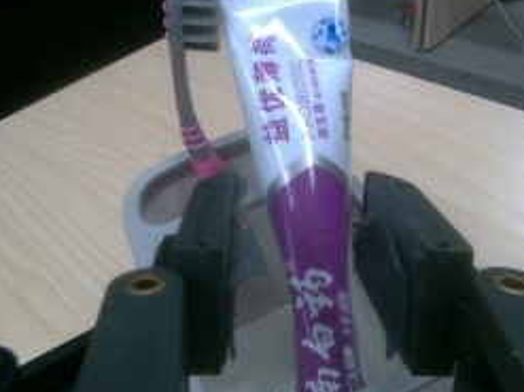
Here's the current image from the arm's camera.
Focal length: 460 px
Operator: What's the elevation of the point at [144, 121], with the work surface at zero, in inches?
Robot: 0.0 inches
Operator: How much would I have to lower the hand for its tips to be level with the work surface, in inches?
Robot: 5.7 inches
